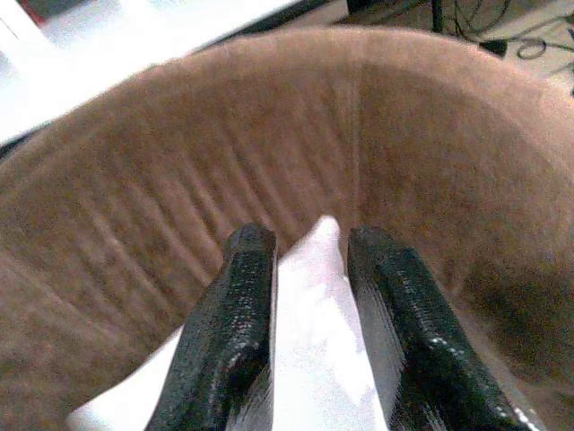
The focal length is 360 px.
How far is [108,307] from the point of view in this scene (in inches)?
17.09

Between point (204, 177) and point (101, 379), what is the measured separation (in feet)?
0.942

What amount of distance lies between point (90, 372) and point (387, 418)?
0.479 m

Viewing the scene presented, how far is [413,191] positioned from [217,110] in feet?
0.758

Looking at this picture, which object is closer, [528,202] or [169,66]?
[528,202]

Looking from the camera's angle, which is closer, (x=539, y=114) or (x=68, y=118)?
(x=539, y=114)

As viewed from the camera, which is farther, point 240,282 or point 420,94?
point 420,94

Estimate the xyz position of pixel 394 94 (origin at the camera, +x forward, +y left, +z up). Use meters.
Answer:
(0.366, -0.108, 0.119)

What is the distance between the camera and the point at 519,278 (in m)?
0.318

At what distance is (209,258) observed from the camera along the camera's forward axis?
445mm

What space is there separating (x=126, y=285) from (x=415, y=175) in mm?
352

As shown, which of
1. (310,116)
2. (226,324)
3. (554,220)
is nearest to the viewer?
(226,324)

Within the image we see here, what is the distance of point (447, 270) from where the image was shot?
14.56 inches

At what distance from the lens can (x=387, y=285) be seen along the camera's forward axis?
0.224ft

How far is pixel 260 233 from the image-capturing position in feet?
0.290

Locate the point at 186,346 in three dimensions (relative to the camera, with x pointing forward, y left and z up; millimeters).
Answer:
(60, 17, -22)

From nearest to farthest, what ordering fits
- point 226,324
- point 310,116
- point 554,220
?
point 226,324
point 554,220
point 310,116

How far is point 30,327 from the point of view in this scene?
407 millimetres

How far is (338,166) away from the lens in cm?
39.9

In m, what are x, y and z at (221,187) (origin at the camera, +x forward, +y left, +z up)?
(0.422, 0.077, 0.029)

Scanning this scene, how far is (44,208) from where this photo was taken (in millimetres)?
407

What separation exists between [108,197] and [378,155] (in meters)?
0.307

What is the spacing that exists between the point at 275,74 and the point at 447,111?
0.601 feet
